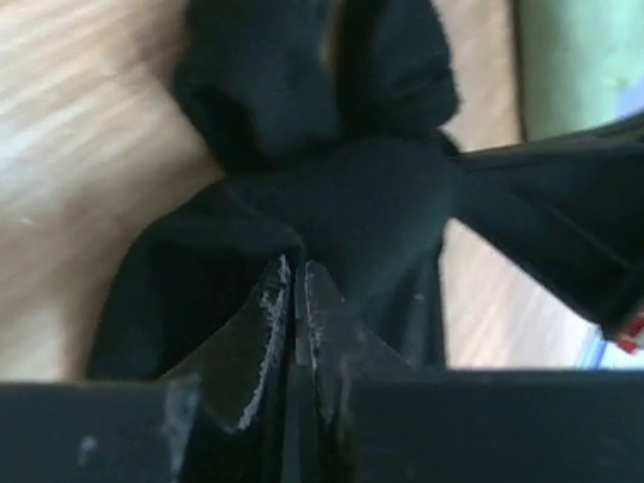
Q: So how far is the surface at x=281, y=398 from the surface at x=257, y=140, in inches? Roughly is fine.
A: I get 4 inches.
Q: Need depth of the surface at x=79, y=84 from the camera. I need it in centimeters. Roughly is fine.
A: 13 centimeters or so.
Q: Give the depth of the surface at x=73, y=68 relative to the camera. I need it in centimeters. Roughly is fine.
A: 13 centimeters from the camera.
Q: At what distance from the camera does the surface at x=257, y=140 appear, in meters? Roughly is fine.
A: 0.16 meters, roughly.
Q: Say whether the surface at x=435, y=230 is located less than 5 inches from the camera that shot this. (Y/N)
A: N.
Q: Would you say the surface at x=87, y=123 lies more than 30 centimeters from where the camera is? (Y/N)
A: N.
